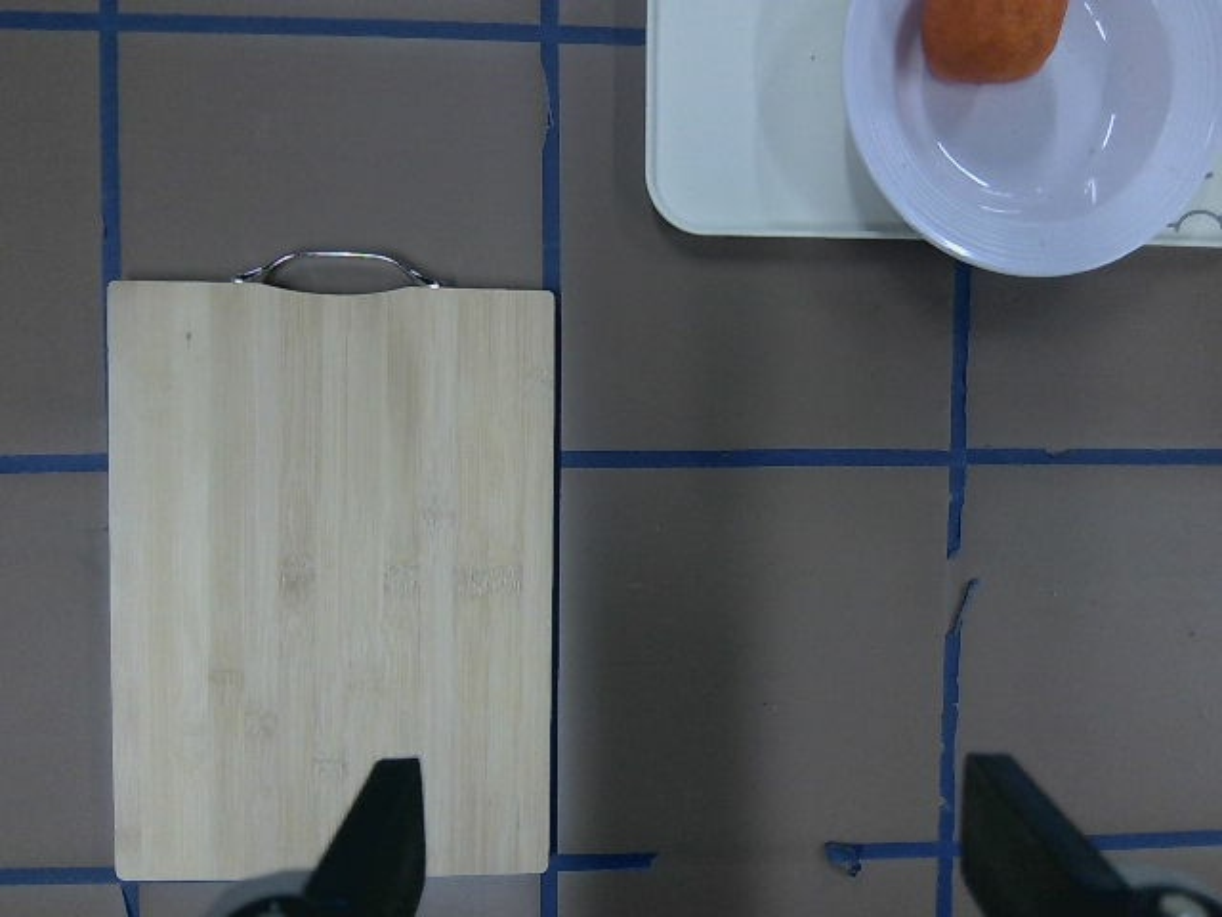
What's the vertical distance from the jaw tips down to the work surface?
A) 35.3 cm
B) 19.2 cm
A
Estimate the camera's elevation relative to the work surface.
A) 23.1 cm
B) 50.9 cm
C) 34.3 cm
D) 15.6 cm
B
